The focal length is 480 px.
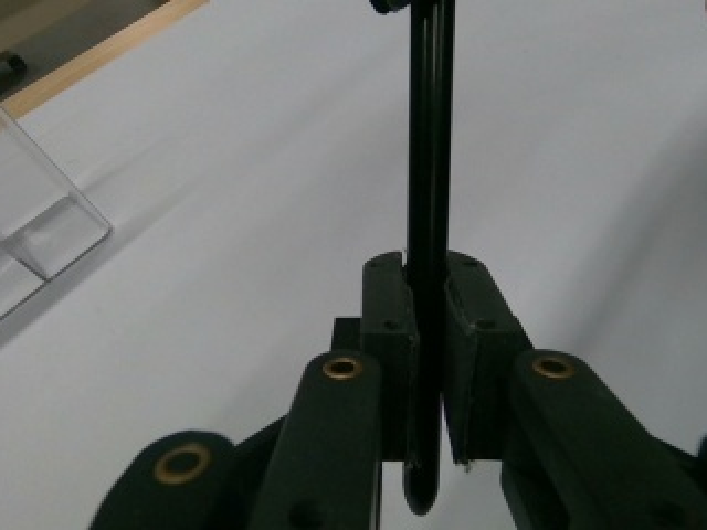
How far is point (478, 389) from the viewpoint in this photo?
7.5cm

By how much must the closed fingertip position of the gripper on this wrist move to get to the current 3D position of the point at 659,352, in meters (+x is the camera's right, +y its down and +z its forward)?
(0.098, 0.025, 0.057)

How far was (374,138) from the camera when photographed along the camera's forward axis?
0.904 feet

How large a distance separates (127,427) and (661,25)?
358 millimetres

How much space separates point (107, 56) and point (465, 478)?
0.477 metres

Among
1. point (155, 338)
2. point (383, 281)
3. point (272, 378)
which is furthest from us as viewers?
point (155, 338)

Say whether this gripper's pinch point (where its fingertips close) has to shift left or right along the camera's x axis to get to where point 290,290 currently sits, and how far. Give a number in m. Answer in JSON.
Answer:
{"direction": "left", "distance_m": 0.043}

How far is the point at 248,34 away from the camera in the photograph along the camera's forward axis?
14.94 inches

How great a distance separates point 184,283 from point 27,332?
0.269ft

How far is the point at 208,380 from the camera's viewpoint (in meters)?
0.205

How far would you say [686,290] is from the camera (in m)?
0.182

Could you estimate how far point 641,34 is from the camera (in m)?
0.278

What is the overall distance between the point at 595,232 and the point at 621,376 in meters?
0.067

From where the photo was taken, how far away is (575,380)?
6.4 centimetres

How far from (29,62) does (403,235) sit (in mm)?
2250

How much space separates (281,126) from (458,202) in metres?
0.128

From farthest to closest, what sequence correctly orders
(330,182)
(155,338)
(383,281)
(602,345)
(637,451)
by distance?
(330,182) → (155,338) → (602,345) → (383,281) → (637,451)

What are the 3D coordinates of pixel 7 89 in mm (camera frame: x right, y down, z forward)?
(-1243, -633, 1763)

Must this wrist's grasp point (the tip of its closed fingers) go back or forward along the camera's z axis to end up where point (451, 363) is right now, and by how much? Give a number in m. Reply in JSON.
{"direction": "back", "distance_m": 0.030}

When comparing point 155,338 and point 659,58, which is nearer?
point 155,338

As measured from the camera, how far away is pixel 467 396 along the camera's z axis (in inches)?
2.98

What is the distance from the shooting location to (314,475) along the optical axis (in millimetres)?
50

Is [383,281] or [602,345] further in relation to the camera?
[602,345]

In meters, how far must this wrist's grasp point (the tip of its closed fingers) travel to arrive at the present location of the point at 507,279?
0.103

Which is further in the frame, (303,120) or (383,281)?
(303,120)

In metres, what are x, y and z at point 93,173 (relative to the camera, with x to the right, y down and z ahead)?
(-0.165, -0.059, 0.311)

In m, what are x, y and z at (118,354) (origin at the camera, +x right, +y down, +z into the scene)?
(-0.108, 0.041, 0.223)
